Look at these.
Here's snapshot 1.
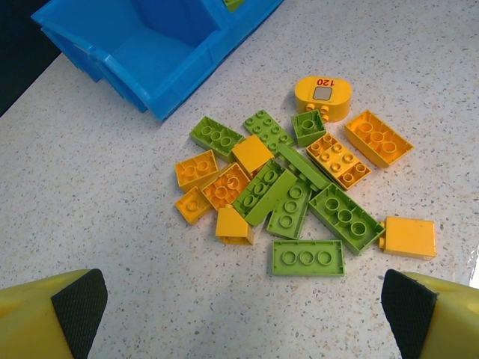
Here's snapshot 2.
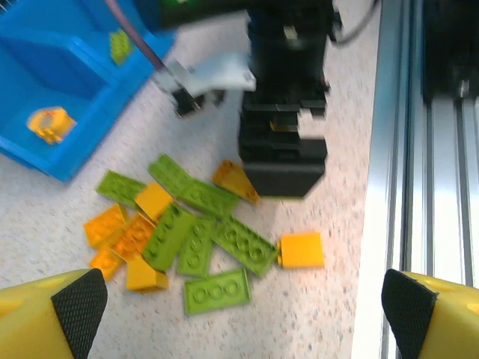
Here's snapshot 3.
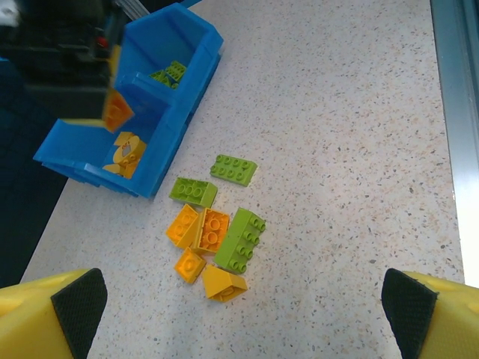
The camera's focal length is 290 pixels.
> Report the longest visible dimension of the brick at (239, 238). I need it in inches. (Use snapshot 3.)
About 2.5 in.
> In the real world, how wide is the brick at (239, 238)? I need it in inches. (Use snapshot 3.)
About 1.3 in.
